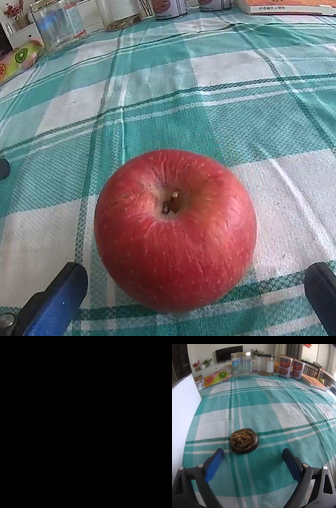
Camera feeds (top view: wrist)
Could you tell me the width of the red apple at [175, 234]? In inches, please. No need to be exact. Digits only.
2
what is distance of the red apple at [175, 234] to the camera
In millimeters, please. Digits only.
80
